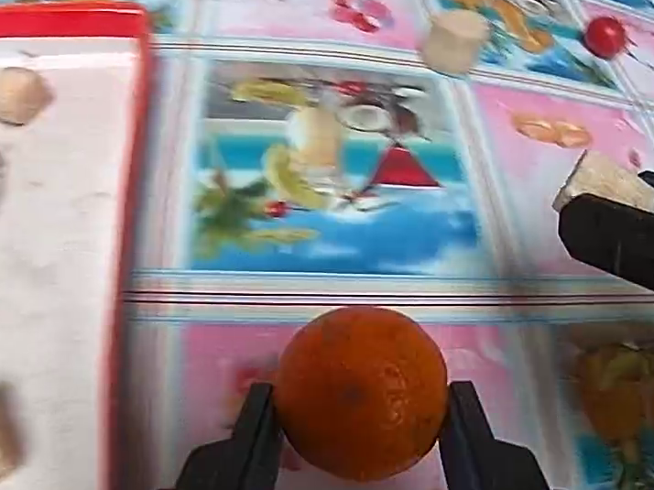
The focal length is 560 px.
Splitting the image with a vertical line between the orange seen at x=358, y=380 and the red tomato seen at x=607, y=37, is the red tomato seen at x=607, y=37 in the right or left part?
right
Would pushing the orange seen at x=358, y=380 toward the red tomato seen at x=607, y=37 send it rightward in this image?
yes
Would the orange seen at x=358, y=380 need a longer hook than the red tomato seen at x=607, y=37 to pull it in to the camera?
no
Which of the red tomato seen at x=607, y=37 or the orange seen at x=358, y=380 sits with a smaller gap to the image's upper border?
the red tomato
